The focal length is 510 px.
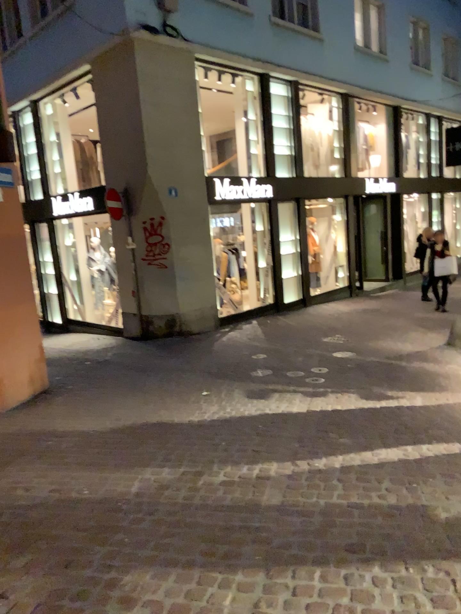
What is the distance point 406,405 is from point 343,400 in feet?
1.82

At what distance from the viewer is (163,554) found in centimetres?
250

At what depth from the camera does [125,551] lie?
2539 millimetres

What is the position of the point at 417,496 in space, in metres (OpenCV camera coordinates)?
(1.06, 1.11, 2.86)

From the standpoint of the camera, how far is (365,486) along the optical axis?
9.91 ft

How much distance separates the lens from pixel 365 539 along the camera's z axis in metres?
2.49

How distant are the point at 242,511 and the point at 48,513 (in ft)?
3.75

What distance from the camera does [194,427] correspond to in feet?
14.1

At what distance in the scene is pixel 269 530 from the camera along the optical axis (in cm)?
265

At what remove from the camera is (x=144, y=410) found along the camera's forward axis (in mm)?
4801

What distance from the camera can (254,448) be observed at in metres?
3.77

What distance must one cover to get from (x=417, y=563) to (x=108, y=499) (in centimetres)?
180

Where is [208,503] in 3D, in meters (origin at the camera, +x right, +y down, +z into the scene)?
(-0.12, 1.19, 2.97)

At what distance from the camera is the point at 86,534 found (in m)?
2.71

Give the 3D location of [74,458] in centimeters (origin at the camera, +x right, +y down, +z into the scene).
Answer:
(-115, 117, 377)
